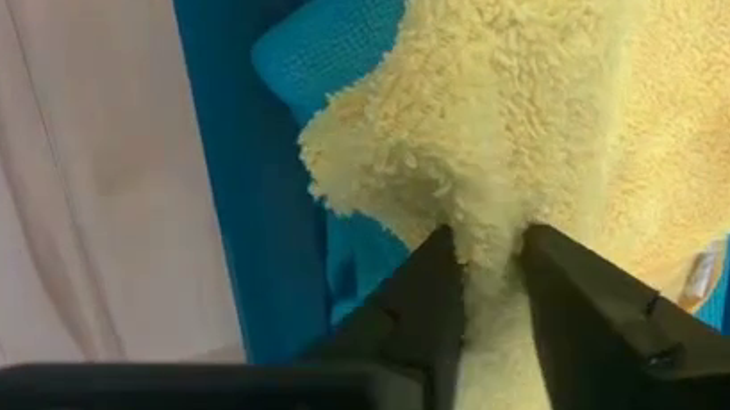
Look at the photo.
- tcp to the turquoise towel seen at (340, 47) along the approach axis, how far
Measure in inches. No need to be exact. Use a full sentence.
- The forward distance from the fingertips along the gripper's axis to the turquoise towel seen at (340, 47) is 2 in.
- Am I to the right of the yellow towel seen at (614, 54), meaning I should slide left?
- No.
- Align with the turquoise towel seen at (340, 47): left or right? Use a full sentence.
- In this image, the turquoise towel seen at (340, 47) sits on the gripper's left.
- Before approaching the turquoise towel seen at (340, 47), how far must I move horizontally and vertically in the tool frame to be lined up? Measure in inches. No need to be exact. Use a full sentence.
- To center the turquoise towel seen at (340, 47) on the tool axis, the gripper moves 1 in left and 1 in up.
